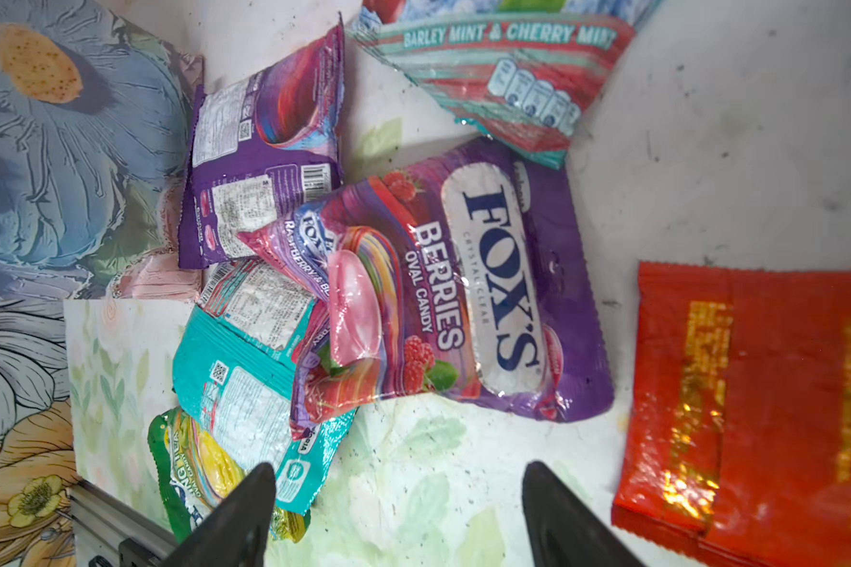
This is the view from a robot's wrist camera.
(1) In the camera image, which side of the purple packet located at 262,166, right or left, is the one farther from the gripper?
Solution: Left.
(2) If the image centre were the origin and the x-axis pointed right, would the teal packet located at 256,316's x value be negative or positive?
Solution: Negative.
